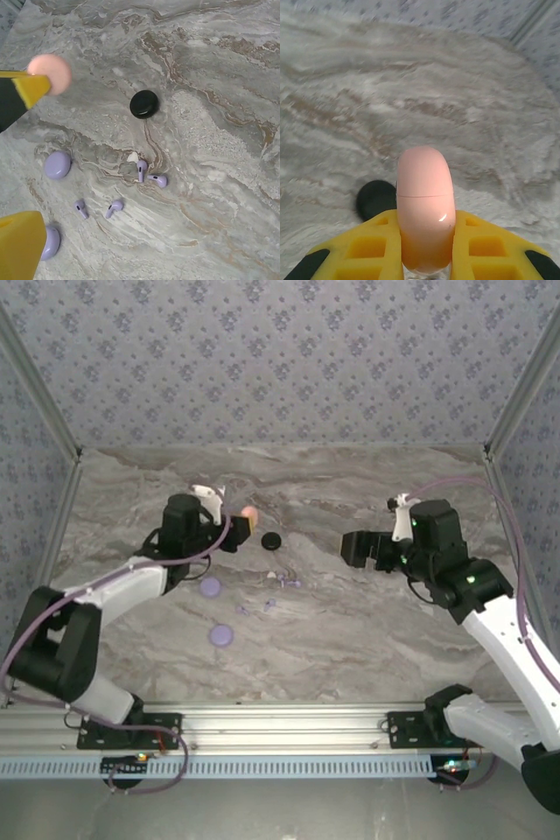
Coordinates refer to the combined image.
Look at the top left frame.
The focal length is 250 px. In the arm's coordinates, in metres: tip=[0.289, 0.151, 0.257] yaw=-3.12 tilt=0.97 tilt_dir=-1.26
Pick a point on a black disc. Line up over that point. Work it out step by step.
Black disc: pixel (145, 104)
Where the gripper would land: (250, 241)
Error right in the picture ≈ -0.125 m
Error up in the picture ≈ 0.201 m
Picture right, in the arm's axes = (cos(yaw), sin(yaw)) = (cos(-3.12), sin(-3.12)) = (-1.000, -0.022)
Picture up, in the arm's axes = (-sin(yaw), cos(yaw)) = (0.022, -1.000)
Move = error right · picture right + error up · picture up = -0.125 · (-1.000, -0.022) + 0.201 · (0.022, -1.000) = (0.129, -0.198) m
Goal = tip + move = (0.289, 0.151) + (0.129, -0.198) = (0.418, -0.047) m
Distance to move = √(0.129² + (-0.198)²) = 0.236 m
Lined up already (within 0.02 m)? 0.236 ≥ 0.02, so no
